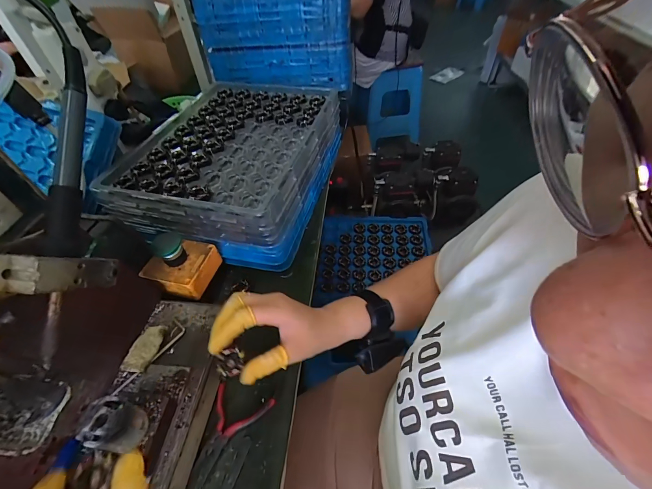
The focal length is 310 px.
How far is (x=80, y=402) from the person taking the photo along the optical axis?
0.944 feet

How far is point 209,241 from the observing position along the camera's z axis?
42.9 centimetres

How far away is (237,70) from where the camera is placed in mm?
824

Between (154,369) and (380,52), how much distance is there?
1628 mm

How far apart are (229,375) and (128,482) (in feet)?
0.358

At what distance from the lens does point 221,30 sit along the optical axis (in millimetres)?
762

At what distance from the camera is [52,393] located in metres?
0.183

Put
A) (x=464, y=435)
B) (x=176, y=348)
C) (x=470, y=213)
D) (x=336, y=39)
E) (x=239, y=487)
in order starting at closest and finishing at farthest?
(x=464, y=435)
(x=239, y=487)
(x=176, y=348)
(x=336, y=39)
(x=470, y=213)

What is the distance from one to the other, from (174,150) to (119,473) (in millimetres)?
441

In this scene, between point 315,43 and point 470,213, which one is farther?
point 470,213

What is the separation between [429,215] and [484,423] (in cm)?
85.5

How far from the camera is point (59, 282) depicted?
18.2 cm

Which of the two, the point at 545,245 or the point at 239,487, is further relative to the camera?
the point at 239,487

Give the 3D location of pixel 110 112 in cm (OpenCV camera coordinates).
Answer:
(-35.0, -21.5, 49.8)

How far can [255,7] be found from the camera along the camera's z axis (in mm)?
712

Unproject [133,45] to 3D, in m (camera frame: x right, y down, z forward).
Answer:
(-0.556, -0.575, 0.886)

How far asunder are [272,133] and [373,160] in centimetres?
56.1

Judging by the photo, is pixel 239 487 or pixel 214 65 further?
pixel 214 65

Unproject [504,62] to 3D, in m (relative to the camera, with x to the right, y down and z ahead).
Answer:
(1.335, -1.364, 2.299)

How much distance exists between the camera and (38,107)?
0.223 m

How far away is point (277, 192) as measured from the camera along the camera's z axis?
0.395m

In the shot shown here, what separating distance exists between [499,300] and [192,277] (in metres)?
0.340

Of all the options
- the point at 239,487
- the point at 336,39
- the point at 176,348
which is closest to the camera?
the point at 239,487
